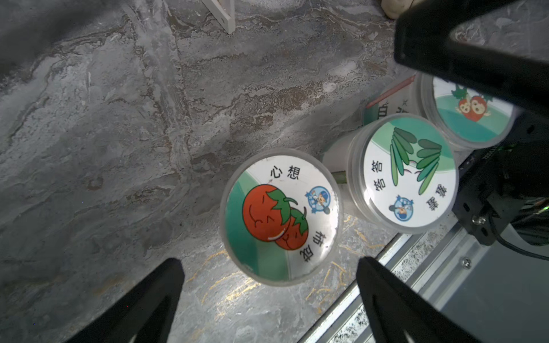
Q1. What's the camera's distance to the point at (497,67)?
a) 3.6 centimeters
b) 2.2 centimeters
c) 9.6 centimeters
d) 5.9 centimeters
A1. d)

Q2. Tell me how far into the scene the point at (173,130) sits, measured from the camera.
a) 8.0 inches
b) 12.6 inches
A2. a)

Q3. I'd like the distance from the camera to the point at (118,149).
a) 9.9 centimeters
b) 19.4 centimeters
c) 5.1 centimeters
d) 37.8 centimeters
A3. b)

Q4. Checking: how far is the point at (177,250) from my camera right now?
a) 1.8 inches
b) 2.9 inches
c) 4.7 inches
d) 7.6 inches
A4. d)

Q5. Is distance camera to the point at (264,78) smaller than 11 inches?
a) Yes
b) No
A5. a)

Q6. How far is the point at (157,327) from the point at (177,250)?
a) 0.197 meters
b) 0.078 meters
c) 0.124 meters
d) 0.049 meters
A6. c)

